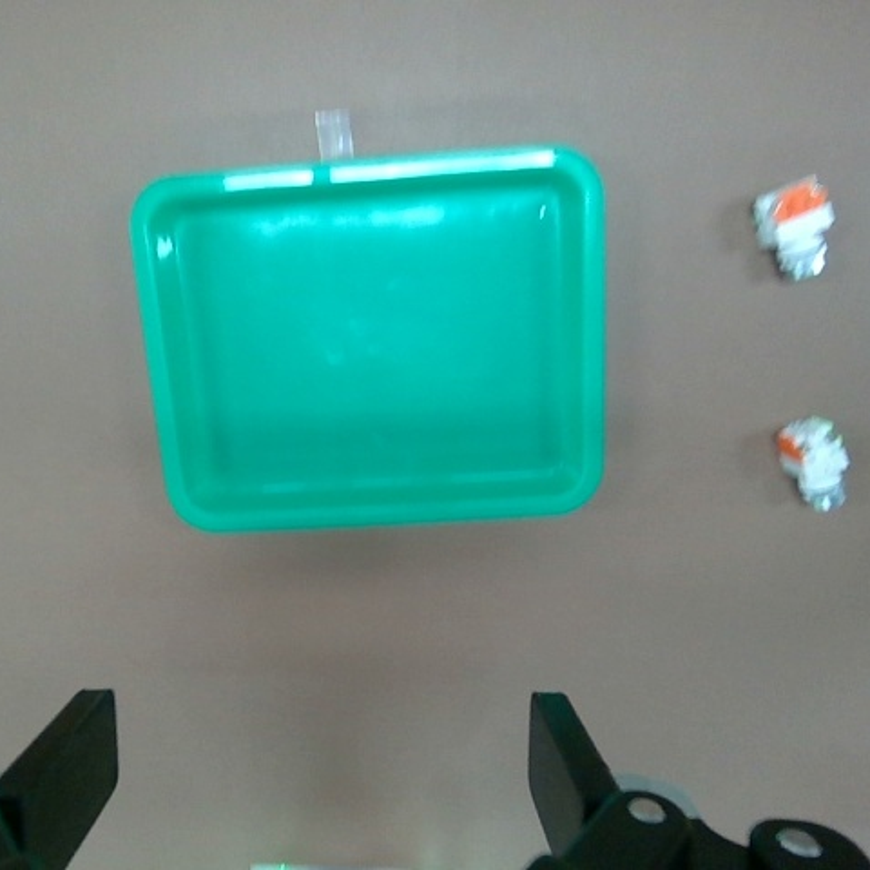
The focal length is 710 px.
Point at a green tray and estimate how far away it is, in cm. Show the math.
Pixel: (374, 330)
Opposite edges: (148, 358), (602, 326)
Span in pixels = √((602 − 148)² + (358 − 326)²) = 455 px
True span ≈ 33.3 cm
Depth = focal length × true span / span in pixels = 710 × 33.3 / 455 = 52.0 cm
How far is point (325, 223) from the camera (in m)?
0.520
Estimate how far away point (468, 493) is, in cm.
55.8
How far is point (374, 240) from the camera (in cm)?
52.2
